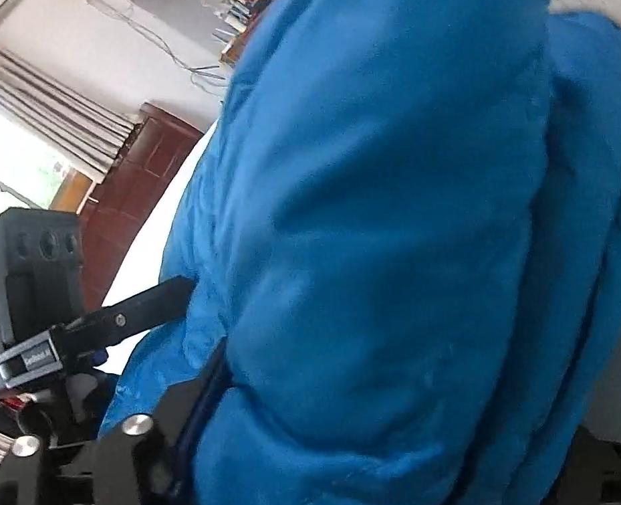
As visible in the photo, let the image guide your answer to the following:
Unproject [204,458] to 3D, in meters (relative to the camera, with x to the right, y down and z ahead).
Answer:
(-0.021, 0.041, 0.072)

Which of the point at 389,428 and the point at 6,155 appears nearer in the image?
the point at 389,428

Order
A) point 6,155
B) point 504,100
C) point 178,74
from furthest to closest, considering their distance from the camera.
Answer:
1. point 178,74
2. point 6,155
3. point 504,100

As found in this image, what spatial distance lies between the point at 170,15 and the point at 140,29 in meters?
0.303

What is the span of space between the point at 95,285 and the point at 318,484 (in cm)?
270.4

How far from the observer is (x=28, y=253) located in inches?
7.08

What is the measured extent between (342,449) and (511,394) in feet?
0.095

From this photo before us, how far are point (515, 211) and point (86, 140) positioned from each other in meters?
2.849

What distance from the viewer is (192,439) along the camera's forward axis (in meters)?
0.076

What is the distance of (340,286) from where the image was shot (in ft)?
0.192

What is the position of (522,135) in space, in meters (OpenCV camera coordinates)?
(0.031, -0.017, 0.052)

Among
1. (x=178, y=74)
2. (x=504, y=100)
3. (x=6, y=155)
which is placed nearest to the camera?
(x=504, y=100)

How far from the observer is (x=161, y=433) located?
7.5 cm

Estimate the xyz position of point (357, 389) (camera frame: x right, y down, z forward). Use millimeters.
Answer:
(7, 21, 59)

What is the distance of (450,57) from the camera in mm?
50

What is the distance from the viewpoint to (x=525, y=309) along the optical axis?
0.060 metres

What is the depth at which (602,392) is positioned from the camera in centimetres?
8.9

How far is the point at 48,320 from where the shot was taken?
186 mm

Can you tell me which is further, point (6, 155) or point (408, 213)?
point (6, 155)

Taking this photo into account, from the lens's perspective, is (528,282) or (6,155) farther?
(6,155)

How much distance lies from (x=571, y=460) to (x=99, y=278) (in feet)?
8.952

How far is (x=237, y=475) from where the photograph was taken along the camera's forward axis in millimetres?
66
